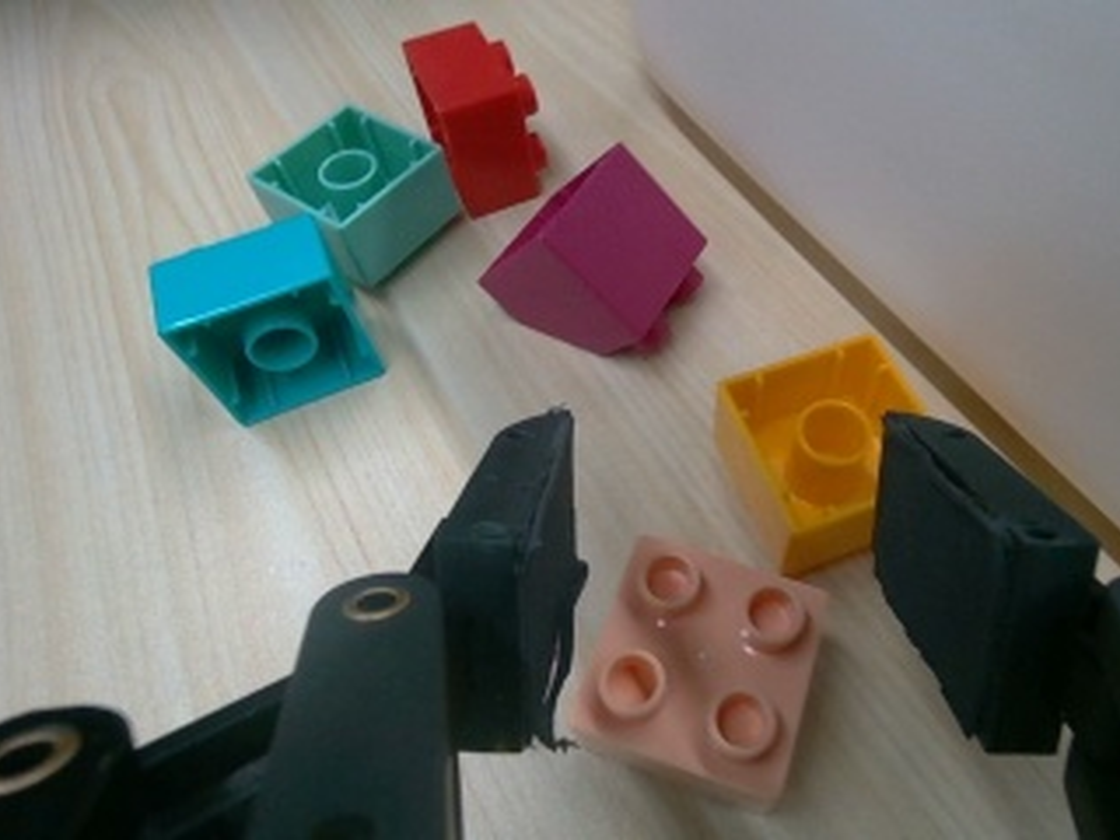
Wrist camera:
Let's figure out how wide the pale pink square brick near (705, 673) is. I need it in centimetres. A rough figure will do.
3 centimetres
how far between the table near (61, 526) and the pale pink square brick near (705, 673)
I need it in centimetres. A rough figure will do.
13 centimetres
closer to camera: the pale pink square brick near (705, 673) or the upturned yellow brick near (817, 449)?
the pale pink square brick
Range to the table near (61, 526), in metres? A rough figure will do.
0.15 metres
